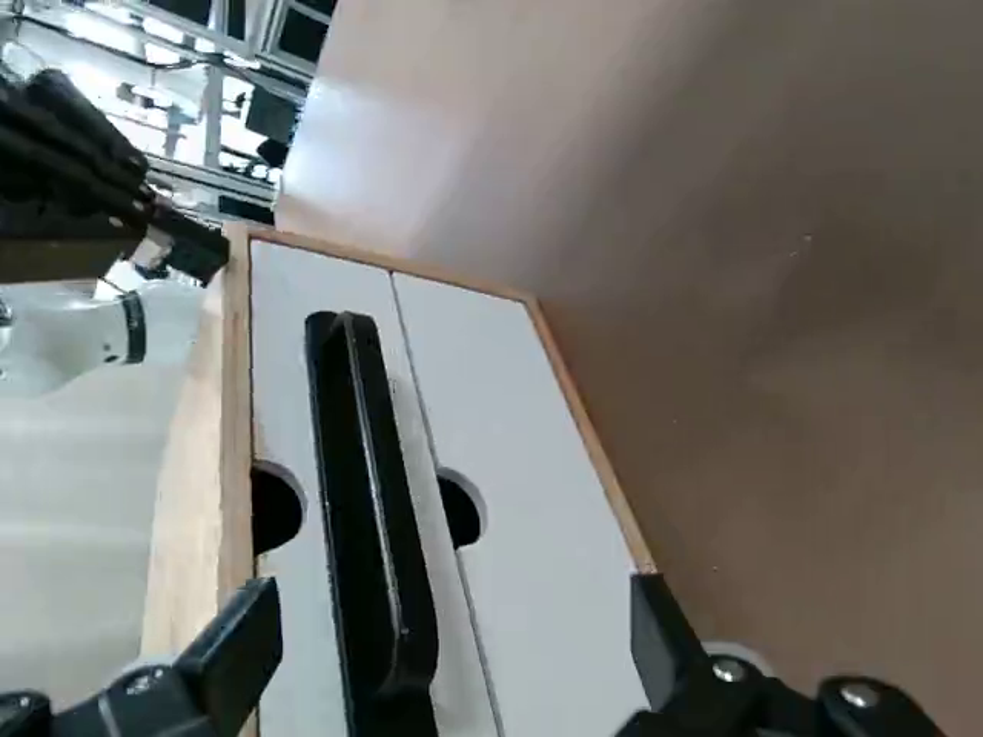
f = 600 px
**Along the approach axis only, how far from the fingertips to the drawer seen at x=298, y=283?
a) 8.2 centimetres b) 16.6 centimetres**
b) 16.6 centimetres

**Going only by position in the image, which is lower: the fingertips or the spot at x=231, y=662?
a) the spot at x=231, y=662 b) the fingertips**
a) the spot at x=231, y=662

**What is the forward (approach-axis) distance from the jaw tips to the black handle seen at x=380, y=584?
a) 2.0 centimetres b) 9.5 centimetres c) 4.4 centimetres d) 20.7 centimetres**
c) 4.4 centimetres

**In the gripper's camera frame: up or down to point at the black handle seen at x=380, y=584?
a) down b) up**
a) down

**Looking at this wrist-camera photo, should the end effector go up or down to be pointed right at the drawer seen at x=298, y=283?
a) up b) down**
a) up

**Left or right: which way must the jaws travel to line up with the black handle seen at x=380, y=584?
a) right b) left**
b) left

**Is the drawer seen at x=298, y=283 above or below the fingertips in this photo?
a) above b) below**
a) above

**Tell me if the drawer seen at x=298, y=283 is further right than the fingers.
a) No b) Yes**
a) No

